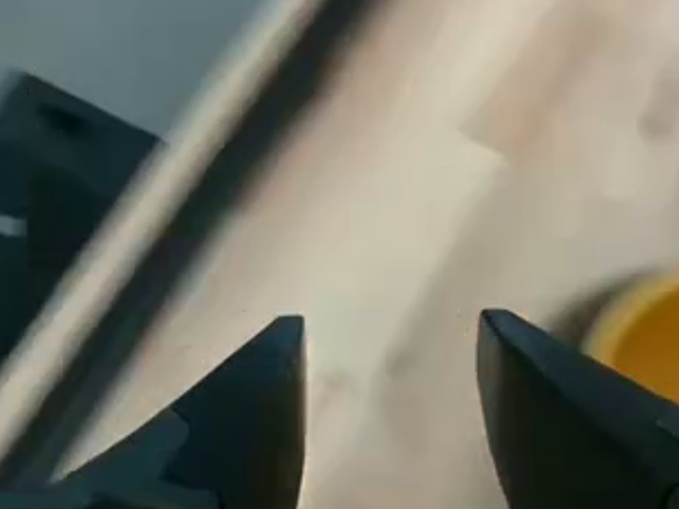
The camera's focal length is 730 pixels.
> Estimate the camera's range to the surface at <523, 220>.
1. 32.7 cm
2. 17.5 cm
1
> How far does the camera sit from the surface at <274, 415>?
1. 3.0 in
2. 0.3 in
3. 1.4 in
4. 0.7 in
1
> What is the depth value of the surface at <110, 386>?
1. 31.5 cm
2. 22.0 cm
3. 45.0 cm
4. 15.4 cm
1
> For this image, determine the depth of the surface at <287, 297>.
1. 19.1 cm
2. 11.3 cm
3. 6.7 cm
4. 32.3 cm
4
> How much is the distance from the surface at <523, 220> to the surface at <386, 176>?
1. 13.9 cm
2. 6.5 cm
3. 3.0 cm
2
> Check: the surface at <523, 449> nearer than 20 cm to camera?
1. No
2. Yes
2
